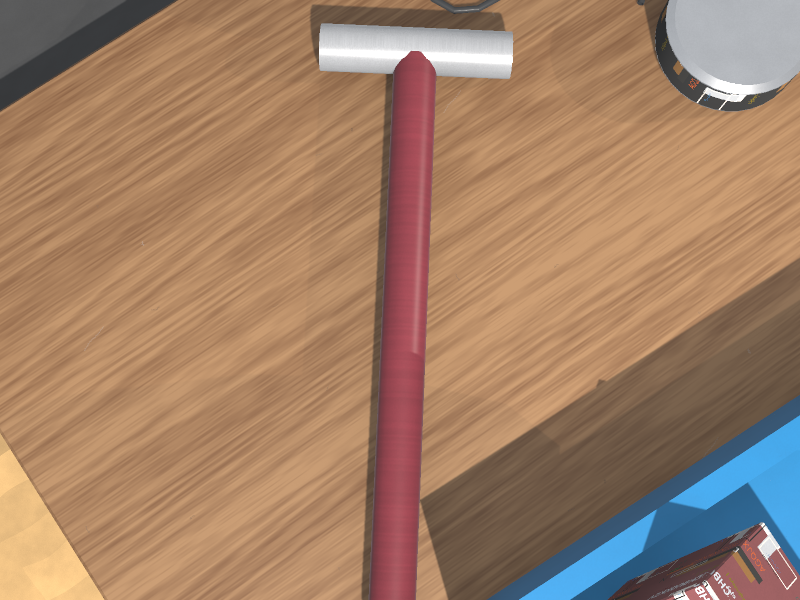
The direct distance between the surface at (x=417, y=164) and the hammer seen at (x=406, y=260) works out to 55 mm.
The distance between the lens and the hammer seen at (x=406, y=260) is 606 mm.
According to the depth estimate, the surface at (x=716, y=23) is 623 mm from the camera.
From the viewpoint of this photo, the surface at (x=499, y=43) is 629 mm away.
